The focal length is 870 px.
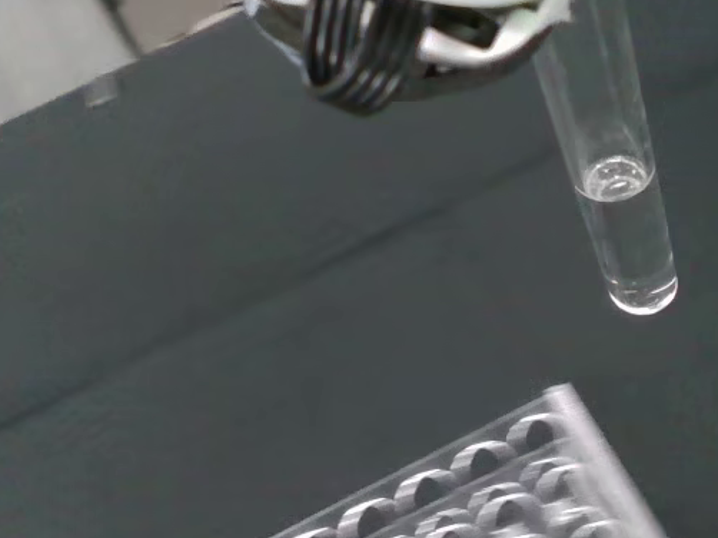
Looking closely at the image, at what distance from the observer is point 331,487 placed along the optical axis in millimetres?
427

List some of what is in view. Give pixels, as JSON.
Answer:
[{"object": "test tube", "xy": [618, 189]}]

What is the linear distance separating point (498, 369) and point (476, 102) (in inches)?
8.53

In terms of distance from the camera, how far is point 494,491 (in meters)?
0.361

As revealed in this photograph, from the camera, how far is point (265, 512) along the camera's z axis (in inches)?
16.90

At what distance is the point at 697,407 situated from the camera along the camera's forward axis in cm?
39.7

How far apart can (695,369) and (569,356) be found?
59 millimetres

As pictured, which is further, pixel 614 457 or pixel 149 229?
pixel 149 229

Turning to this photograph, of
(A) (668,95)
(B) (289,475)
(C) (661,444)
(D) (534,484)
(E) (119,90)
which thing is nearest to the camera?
(D) (534,484)

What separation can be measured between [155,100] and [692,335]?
0.461m

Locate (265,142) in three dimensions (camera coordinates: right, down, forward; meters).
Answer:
(-0.067, -0.090, 0.625)

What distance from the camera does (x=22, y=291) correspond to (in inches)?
23.43

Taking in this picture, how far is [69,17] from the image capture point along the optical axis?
199.5 cm

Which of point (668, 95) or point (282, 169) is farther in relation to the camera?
point (282, 169)

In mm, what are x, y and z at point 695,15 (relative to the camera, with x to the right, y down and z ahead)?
(224, -169, 575)

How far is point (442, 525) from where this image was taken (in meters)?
0.367

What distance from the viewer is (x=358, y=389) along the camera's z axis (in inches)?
18.08

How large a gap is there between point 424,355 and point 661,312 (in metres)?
0.123
